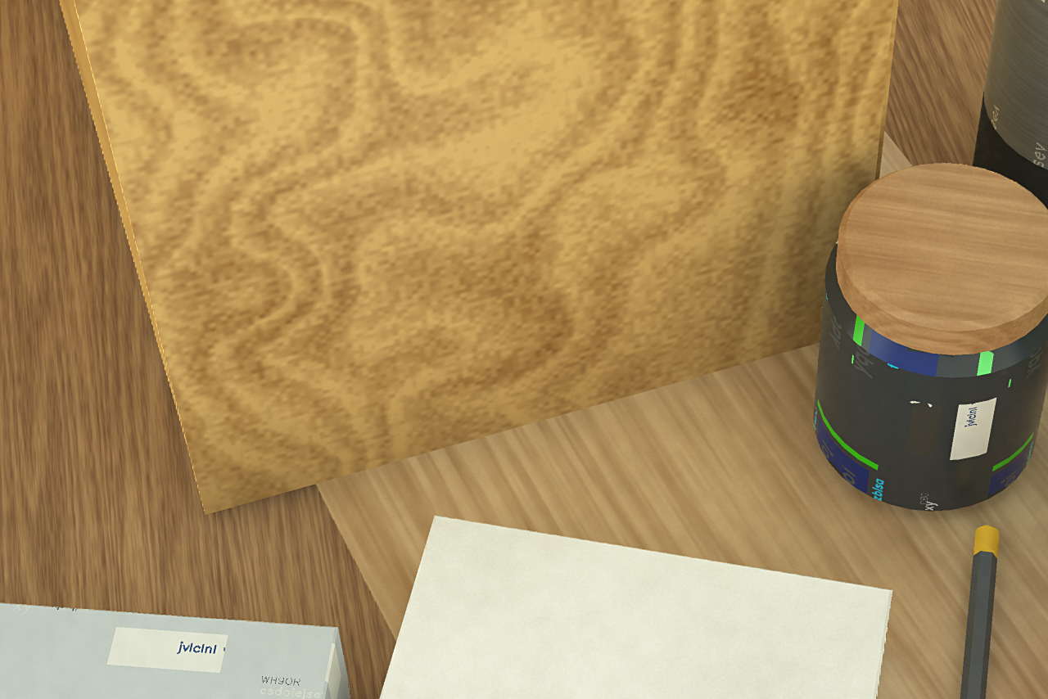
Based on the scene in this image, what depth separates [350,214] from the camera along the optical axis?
0.687 meters

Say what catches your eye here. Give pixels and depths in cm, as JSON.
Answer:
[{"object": "jar", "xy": [934, 337], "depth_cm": 69.2}]

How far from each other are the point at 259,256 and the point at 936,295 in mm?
196

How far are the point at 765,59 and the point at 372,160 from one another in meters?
0.118

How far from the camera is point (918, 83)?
2.896 feet

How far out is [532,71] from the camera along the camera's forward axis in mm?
666

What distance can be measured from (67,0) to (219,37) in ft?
1.028

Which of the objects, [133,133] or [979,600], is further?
[979,600]

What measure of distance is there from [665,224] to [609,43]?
0.084m

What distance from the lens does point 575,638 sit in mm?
698

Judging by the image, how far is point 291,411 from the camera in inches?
29.37

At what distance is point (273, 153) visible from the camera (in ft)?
2.162

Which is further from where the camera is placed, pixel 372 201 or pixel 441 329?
pixel 441 329

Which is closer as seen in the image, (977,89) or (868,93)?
(868,93)

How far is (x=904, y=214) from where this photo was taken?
715 millimetres

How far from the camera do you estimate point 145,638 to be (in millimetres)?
699

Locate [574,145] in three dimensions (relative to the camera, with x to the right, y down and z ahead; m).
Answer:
(0.015, -0.059, 0.694)

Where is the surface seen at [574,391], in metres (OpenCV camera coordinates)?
(0.016, 0.014, 0.784)
